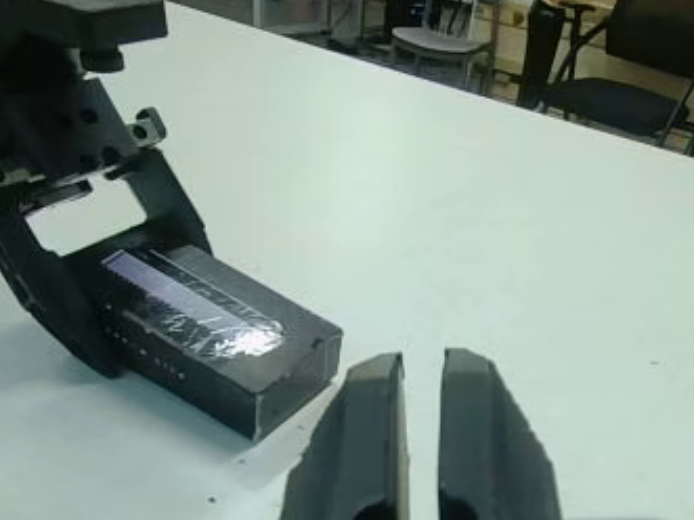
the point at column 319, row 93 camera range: 67.8 centimetres
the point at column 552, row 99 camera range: 252.9 centimetres
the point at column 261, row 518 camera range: 20.2 centimetres
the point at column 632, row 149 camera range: 64.5 centimetres
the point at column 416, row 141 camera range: 58.5 centimetres
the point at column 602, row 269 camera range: 40.0 centimetres
